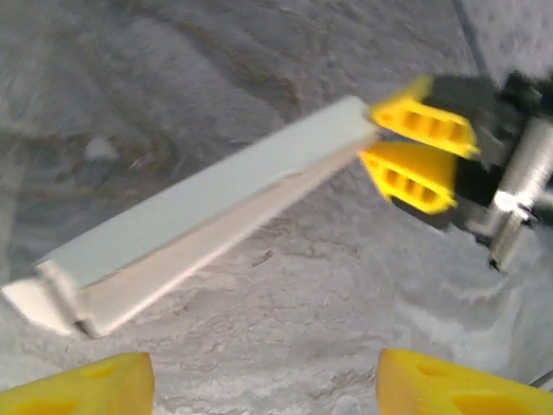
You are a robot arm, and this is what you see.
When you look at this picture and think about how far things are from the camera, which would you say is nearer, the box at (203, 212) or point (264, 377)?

The box at (203, 212).

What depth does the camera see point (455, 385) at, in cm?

Around 7.2 centimetres.

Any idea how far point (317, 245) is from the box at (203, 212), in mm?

Around 224 millimetres.

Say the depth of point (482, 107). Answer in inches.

Around 8.1 inches.

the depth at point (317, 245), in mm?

Around 374 millimetres.

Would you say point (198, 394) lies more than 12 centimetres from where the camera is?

Yes.

